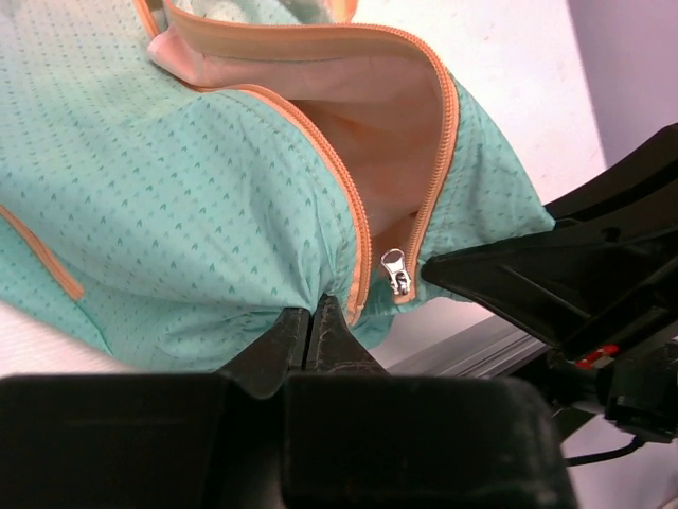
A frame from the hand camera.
Which is nearer in depth, pixel <344, 340> or the teal hem near <190, 213>?
A. pixel <344, 340>
B. the teal hem near <190, 213>
Answer:
A.
Tell me the distance between pixel <356, 371> and the teal hem near <190, 213>.
A. 4.7 cm
B. 21.3 cm
C. 45.5 cm
D. 10.0 cm
Answer:
D.
Which sits in front relative to the camera, pixel <356, 371> or pixel <426, 57>?
A. pixel <426, 57>
B. pixel <356, 371>
Answer:
B.
What's the distance to pixel <64, 403> from the camera position?
A. 7.0 cm
B. 1.6 cm
C. 3.3 cm
Answer:
C.
Calculate the distance from pixel <426, 57> to pixel <39, 331>.
A. 17.6 cm
B. 25.1 cm
Answer:
B.
Tell me the distance from the camera to pixel <39, 331>.
A. 24.0 cm
B. 51.7 cm
Answer:
A.
